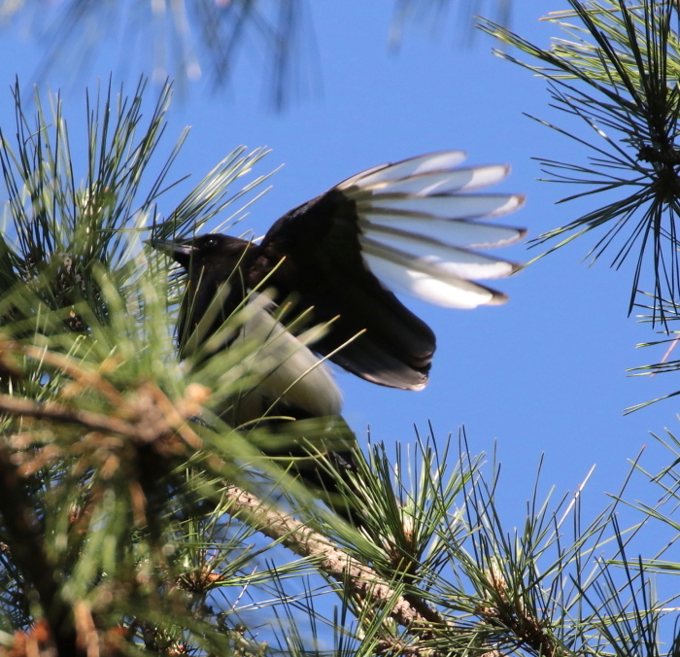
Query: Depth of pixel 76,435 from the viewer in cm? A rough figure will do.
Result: 49 cm
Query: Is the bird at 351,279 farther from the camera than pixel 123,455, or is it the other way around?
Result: the bird at 351,279
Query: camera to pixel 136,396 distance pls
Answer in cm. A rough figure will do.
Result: 48 cm
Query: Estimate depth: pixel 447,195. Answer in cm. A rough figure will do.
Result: 90 cm
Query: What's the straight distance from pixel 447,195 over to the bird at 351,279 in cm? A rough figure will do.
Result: 10 cm
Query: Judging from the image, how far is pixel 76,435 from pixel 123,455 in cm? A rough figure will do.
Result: 2 cm
